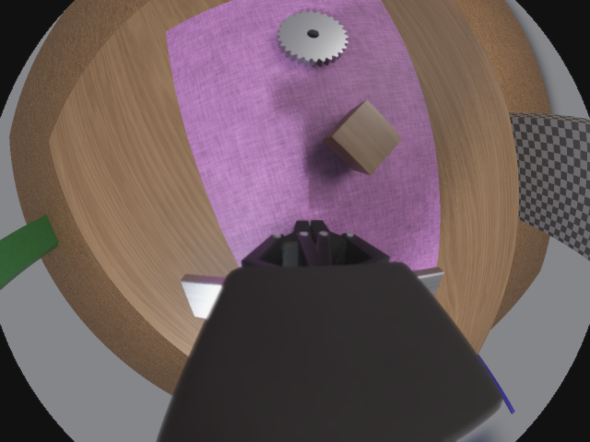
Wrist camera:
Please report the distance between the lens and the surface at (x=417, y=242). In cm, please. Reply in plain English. The camera is separated from the surface at (x=417, y=242) by 17.8 cm.
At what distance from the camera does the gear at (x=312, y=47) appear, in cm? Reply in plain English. The gear at (x=312, y=47) lies at roughly 10.5 cm from the camera.
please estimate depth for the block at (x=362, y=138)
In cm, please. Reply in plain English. The camera is separated from the block at (x=362, y=138) by 11.0 cm.
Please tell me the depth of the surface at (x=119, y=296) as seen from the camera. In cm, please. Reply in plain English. The distance from the camera to the surface at (x=119, y=296) is 134.2 cm.
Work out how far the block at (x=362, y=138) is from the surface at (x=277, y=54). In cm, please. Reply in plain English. The distance from the block at (x=362, y=138) to the surface at (x=277, y=54) is 10.0 cm.
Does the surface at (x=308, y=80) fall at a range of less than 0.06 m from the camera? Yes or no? no
